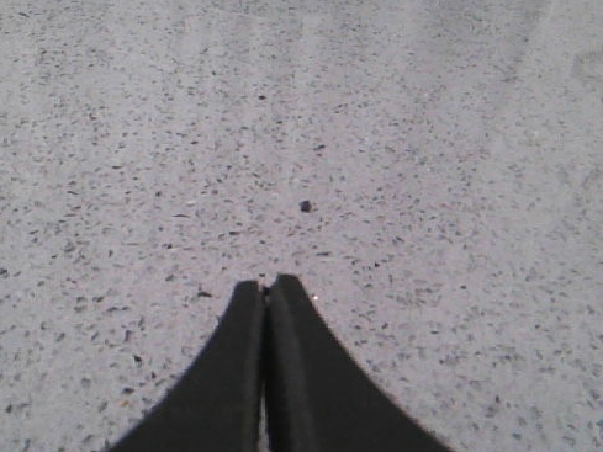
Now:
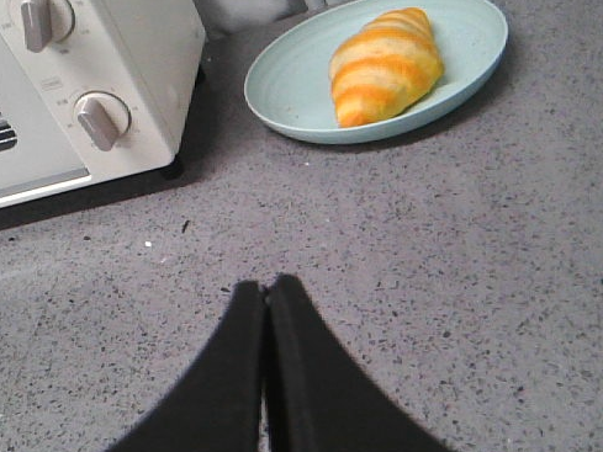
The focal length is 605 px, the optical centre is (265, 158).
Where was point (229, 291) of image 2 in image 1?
[29, 17]
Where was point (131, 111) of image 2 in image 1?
out of view
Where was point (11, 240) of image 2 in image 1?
out of view
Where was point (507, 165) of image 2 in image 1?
[365, 5]
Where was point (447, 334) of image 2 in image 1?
[262, 98]
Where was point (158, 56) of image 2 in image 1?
out of view
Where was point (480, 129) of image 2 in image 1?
out of view
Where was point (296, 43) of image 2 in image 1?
out of view
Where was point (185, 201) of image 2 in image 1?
out of view
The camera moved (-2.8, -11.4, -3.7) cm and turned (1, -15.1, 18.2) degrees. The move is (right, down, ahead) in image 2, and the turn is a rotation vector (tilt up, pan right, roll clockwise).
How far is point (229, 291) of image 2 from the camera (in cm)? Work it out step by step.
In image 1: (29, 17)
Lens distortion: small
With the camera's turn undone = (29, 17) rotated by (-1, 15.1, -18.2) degrees = (170, 88)
Shift in y = 88 - 291 = -203 px
Pixels from centre = 88 - 158 = -70 px
Depth = (focal length * move down - pixels from centre * move ahead) / shift = (605 * (-11.4) - (-70) * (-3.7)) / (-203) = (-6897 - 259) / (-203) = -7156 / (-203) = 35.3 cm
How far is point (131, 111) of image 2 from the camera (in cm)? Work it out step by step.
In image 1: out of view, so can't triangulate
Depth ~ 40.1 cm
